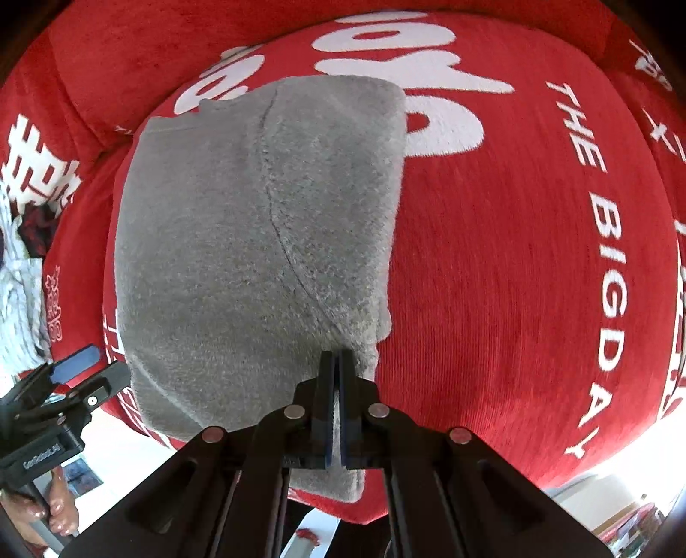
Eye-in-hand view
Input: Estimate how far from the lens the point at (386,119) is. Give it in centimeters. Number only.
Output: 11.6
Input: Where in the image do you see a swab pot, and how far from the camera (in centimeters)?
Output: no swab pot in this image
